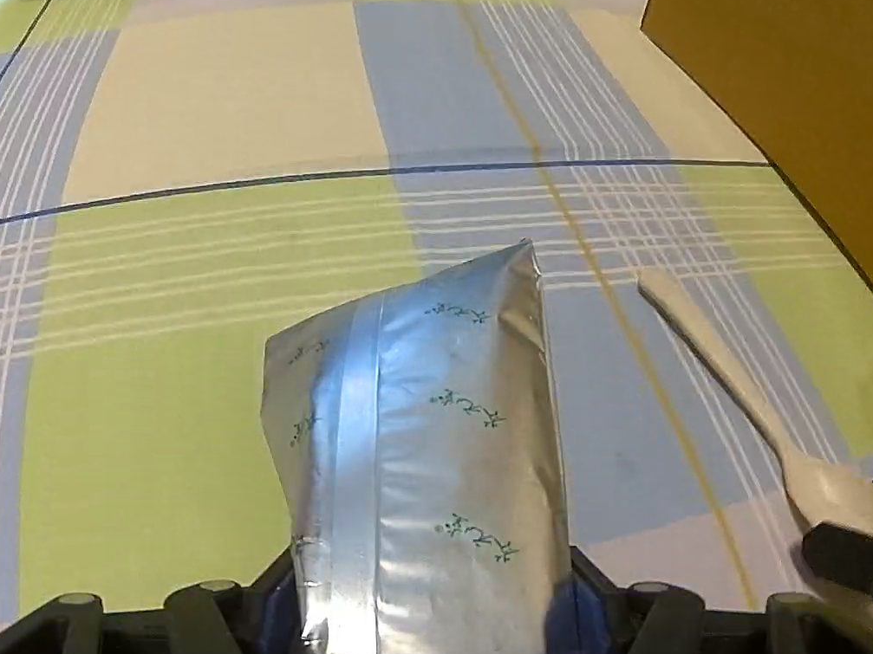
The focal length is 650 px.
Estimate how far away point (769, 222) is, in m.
0.289
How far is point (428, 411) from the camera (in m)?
0.137
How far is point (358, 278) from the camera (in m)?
0.231
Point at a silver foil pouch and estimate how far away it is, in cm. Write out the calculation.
Pixel: (440, 455)
Edge pixels: (288, 516), (564, 480)
Size in pixels = √((564 − 288)² + (516 − 480)²) = 278 px
Actual size ≈ 5.9 cm
Distance from the camera = focal length × actual size / size in pixels = 650 × 5.9 / 278 = 13.8 cm
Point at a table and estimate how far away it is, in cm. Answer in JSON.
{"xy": [190, 106], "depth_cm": 27.5}
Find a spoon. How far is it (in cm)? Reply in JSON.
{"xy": [736, 369], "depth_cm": 23.0}
